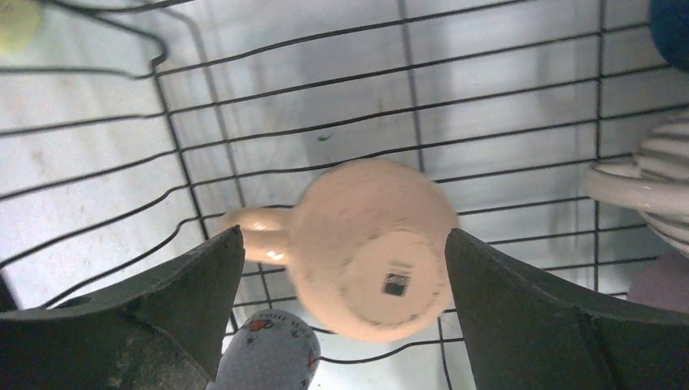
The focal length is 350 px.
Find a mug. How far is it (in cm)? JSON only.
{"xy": [357, 240], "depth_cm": 16.9}
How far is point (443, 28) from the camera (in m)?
0.235
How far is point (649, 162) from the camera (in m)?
0.201
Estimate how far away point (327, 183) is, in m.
0.181
